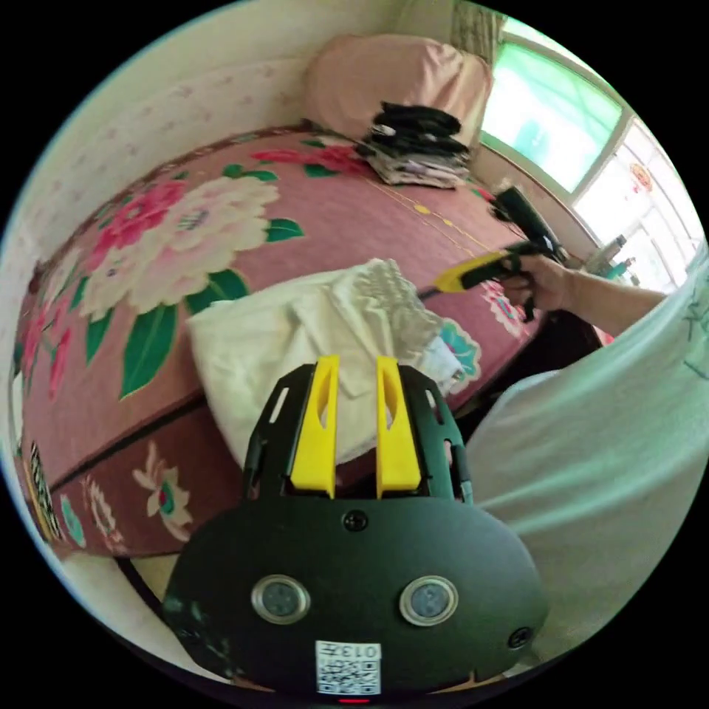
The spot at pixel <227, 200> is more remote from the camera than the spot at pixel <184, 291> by 13.1 centimeters.
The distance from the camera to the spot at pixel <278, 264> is 37.8 centimeters.
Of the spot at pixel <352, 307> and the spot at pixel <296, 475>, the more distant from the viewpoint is the spot at pixel <352, 307>.
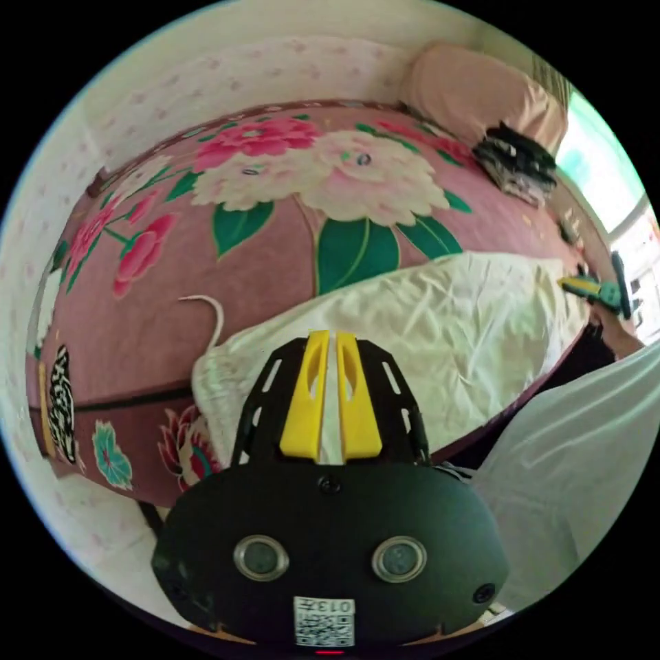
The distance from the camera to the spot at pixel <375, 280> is 25.9 centimeters.
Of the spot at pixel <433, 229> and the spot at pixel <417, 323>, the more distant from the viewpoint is the spot at pixel <433, 229>.
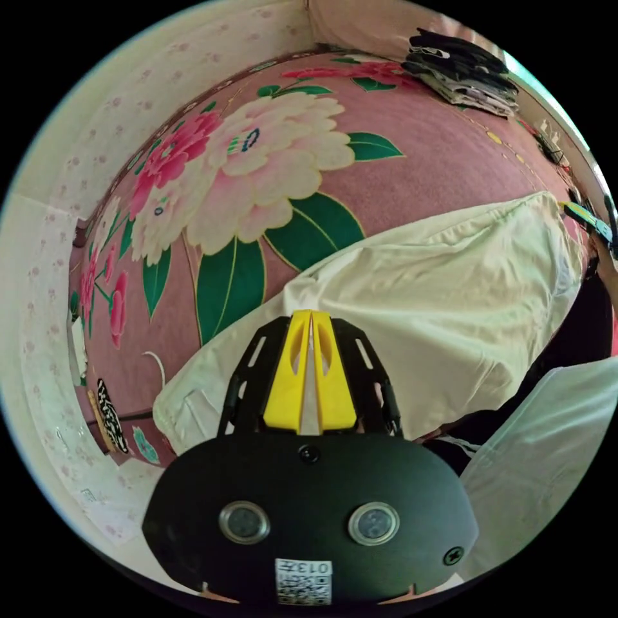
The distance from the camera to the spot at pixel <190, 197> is 33.5 centimeters.
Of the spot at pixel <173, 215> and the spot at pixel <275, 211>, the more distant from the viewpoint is the spot at pixel <173, 215>.
